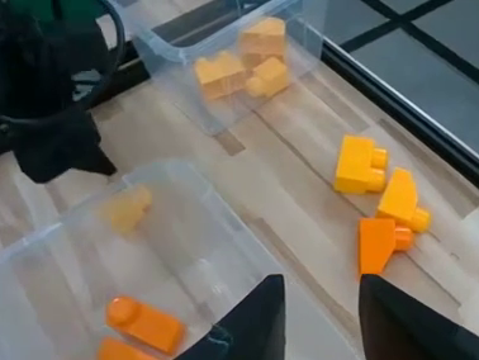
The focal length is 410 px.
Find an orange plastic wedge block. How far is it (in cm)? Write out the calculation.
Location: (385, 238)
Endpoints: (385, 219), (385, 264)
Size in pixels = 264 − 219 = 45 px
Physical size ≈ 5.0 cm
Distance = focal length × physical size / size in pixels = 410 × 5.0 / 45 = 45.6 cm
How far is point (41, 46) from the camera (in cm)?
32.4
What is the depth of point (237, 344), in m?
0.067
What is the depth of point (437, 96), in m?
1.730
